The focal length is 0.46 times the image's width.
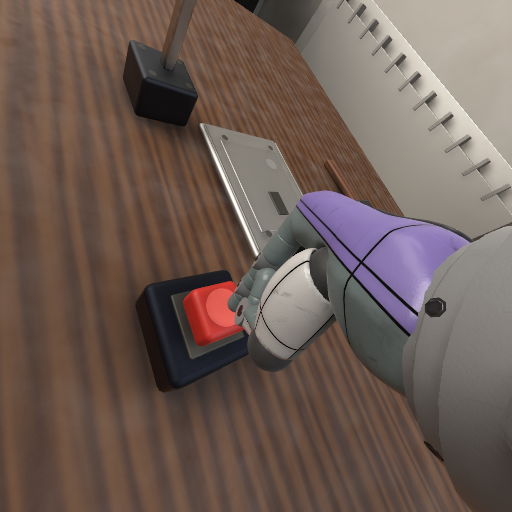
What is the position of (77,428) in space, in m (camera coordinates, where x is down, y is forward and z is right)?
(0.127, 0.184, -0.131)

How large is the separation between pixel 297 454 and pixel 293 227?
26.8cm

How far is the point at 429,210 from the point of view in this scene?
1.012 m

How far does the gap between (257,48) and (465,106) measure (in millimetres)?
1199

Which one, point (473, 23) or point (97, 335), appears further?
point (473, 23)

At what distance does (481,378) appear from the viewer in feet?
0.119

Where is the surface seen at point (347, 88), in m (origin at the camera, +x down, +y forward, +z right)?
(-0.802, 1.197, 0.438)

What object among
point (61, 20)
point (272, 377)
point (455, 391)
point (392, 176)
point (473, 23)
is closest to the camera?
point (455, 391)

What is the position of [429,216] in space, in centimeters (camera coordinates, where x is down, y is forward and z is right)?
(-16.0, 101.4, 70.4)

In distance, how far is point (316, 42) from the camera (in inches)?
50.61

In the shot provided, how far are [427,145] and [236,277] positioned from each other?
1.073 meters

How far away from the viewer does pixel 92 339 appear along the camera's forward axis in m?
0.213

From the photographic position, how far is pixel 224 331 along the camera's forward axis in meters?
0.195

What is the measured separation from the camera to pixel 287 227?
0.469ft

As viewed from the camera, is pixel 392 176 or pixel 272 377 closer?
pixel 272 377

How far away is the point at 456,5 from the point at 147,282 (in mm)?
2000

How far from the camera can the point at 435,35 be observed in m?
1.347

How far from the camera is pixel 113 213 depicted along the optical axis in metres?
0.275

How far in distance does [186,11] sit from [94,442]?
445 mm

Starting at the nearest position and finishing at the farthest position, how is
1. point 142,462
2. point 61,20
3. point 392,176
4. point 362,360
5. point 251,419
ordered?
point 362,360, point 142,462, point 251,419, point 61,20, point 392,176

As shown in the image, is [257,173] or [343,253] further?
[257,173]

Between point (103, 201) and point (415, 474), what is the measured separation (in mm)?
535

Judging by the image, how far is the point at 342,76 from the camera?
3.961 feet
